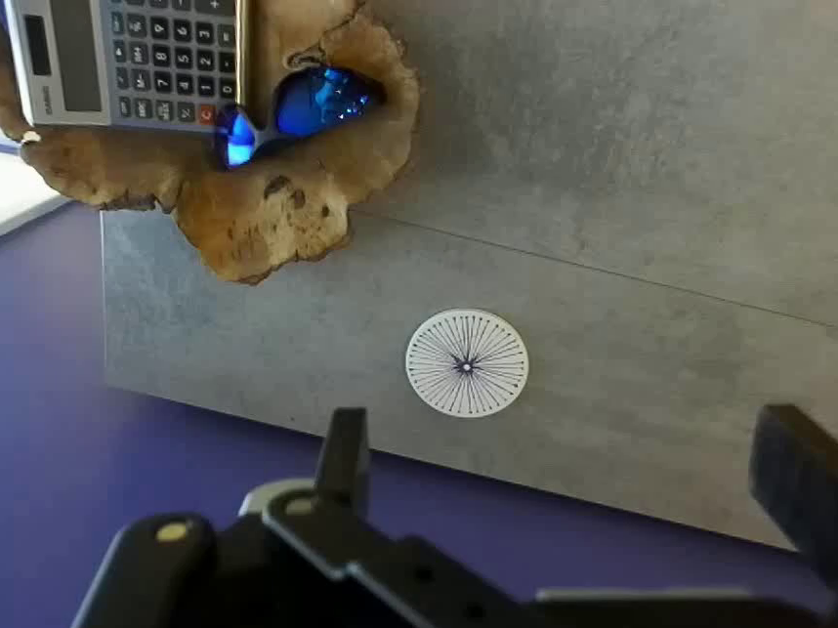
Width-wise, the white coaster comes in at 10.4 cm.
